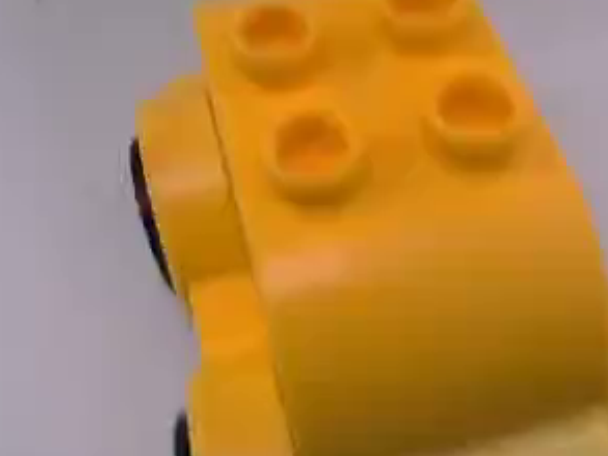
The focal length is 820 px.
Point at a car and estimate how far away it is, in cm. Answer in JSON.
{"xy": [416, 330], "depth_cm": 7.9}
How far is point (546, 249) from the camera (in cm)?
8.0
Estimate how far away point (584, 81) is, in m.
0.16
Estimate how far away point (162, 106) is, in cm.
11.8
